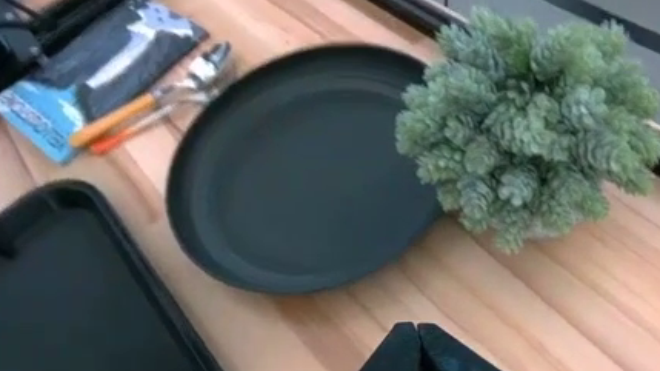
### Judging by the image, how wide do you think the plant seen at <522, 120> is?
Best guess: 13.2 centimeters.

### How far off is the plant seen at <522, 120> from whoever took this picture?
About 26.0 centimeters from the camera.

